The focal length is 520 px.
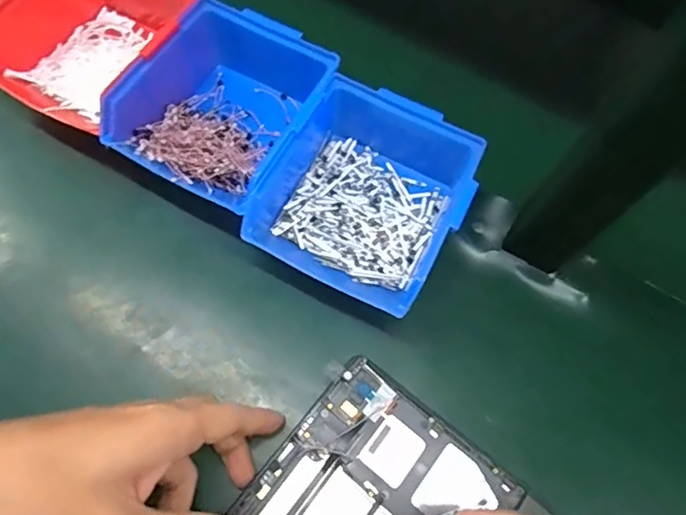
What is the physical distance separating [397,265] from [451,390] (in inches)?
3.74

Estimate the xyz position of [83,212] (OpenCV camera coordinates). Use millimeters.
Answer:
(-193, -33, 388)

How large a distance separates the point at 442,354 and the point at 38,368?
0.891 feet

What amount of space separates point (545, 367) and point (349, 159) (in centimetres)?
21.1

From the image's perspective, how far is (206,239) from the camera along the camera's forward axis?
386mm

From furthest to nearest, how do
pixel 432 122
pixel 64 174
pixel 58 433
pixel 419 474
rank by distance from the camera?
pixel 64 174 → pixel 432 122 → pixel 419 474 → pixel 58 433

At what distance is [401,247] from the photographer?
385 mm

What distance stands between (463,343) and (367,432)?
102mm

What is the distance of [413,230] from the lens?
1.284 feet

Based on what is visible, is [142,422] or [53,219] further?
[53,219]

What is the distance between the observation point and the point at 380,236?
0.388 m

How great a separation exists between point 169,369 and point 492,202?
267mm

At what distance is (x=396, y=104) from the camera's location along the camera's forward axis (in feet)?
1.202

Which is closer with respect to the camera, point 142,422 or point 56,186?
point 142,422

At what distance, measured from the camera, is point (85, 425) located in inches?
9.20

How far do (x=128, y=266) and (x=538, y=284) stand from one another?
0.982ft

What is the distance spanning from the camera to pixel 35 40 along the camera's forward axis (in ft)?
1.344

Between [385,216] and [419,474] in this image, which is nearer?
[419,474]

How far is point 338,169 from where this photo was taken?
40.7cm

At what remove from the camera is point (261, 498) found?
0.967 feet

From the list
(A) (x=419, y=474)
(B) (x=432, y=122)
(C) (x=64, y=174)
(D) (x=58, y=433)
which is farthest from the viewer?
(C) (x=64, y=174)

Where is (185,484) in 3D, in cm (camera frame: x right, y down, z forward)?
(-8.7, 12.6, 28.9)

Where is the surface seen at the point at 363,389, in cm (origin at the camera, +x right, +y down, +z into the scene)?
(1.3, 8.2, 32.3)
